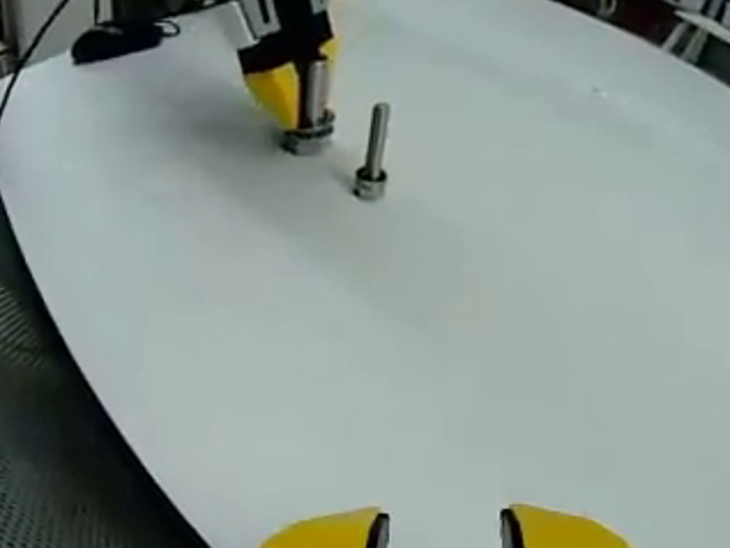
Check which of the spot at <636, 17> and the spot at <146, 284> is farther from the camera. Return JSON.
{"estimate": "spot at <636, 17>"}
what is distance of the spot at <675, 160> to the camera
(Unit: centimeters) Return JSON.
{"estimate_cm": 42.2}
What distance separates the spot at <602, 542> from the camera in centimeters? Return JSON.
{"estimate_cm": 7.6}
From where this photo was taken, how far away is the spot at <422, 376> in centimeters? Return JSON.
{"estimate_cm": 21.1}
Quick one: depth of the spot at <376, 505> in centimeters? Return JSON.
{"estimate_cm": 16.7}
